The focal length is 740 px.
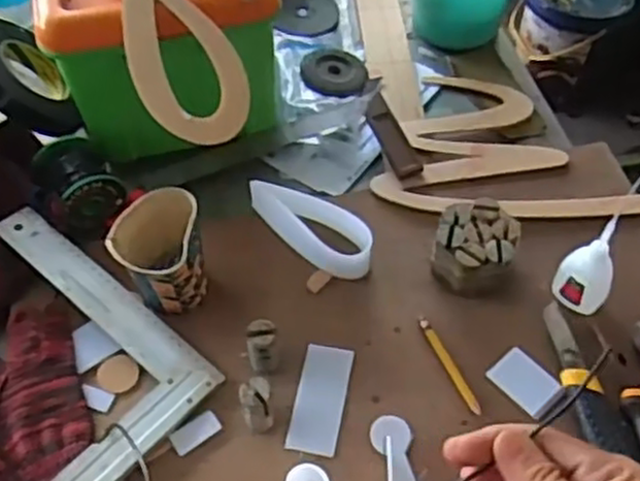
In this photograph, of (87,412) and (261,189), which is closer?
(87,412)

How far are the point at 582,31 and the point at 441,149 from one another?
0.87 meters

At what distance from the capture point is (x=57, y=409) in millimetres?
602

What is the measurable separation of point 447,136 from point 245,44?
0.23 metres

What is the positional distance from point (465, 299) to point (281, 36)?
0.40 meters

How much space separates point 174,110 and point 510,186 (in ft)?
1.10

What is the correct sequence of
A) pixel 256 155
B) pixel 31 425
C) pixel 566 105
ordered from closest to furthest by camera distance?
pixel 31 425, pixel 256 155, pixel 566 105

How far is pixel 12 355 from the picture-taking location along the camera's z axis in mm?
632

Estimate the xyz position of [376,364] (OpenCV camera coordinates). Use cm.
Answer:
(4.8, 10.5, 62.4)

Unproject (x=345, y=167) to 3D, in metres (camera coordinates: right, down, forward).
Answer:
(0.027, -0.075, 0.768)

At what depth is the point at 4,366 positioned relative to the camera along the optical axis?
625 mm

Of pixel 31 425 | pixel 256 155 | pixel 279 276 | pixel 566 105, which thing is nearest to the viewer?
pixel 31 425

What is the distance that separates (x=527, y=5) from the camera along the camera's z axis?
4.910 feet

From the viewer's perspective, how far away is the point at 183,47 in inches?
24.40

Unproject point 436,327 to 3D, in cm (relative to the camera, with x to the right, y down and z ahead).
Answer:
(10.2, 7.6, 64.7)

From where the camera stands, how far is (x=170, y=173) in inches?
29.90

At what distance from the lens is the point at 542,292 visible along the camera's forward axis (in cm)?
65.7

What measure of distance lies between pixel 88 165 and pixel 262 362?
27.2cm

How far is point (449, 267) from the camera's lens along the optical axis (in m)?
0.64

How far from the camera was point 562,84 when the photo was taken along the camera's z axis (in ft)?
5.12

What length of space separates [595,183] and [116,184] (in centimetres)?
46.1

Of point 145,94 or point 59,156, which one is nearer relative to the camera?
point 145,94

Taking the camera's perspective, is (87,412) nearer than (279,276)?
Yes
